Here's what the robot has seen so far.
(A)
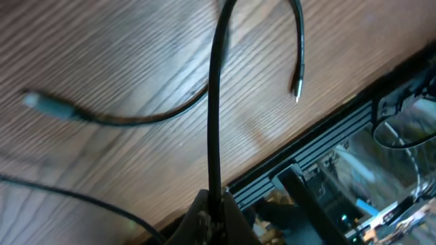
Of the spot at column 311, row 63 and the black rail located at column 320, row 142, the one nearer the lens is the spot at column 311, row 63.
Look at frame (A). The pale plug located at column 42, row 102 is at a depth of 15.7 cm.
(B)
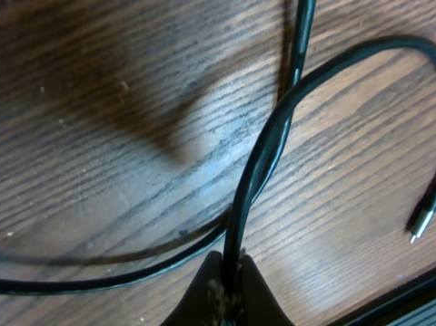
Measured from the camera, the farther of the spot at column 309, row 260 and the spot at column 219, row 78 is the spot at column 309, row 260.
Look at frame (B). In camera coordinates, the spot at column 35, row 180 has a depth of 9.9 cm.
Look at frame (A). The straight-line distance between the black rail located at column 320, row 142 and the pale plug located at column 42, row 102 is 31.4 cm.
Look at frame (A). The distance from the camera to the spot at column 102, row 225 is 27.3 cm.
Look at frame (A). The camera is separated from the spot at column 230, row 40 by 18.3 cm.
